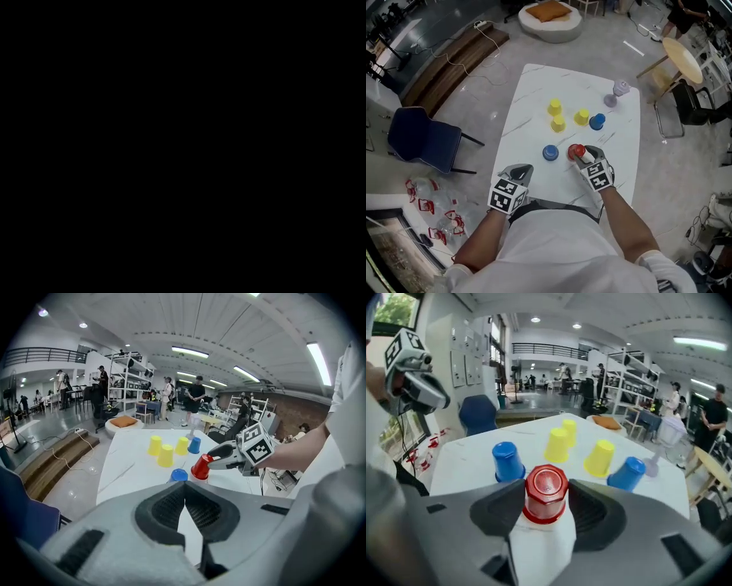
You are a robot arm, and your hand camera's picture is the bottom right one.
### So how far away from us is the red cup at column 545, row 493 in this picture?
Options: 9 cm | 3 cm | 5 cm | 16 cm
9 cm

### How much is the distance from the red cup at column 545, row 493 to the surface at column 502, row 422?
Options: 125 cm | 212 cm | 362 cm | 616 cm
212 cm

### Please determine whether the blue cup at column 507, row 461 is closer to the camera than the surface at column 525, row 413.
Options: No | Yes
Yes

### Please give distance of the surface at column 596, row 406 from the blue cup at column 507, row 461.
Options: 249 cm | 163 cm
249 cm

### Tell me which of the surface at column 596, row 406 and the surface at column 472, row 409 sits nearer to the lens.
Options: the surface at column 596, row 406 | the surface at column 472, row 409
the surface at column 472, row 409

